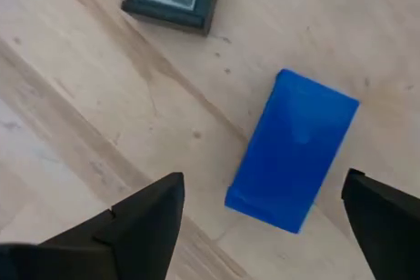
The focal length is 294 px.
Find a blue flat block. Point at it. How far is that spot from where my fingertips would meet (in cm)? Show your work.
Where the fingertips would meet: at (264, 184), depth: about 10.9 cm
Blue flat block: at (293, 151), depth: about 12.6 cm
Ahead = object depth - fingertip depth = 12.6 - 10.9 = 1.7 cm
Right of the fingertips: about 1.4 cm
Down from the fingertips: about -1.1 cm
Straight-line distance = sqrt(ahead^2 + right^2 + down^2) = sqrt(1.7^2 + 1.4^2 + (-1.1)^2) = 2.5 cm
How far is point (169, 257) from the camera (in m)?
0.089
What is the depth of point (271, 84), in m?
0.142
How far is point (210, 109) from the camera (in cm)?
14.5
